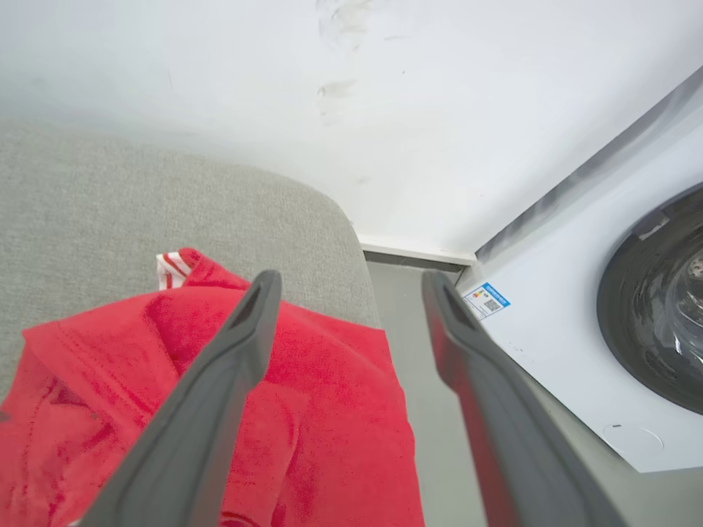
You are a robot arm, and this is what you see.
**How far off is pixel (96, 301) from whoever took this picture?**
~207 mm

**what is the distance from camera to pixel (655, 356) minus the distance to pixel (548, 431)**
~568 mm

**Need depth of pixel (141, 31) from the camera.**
~371 mm

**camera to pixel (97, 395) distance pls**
~156 mm

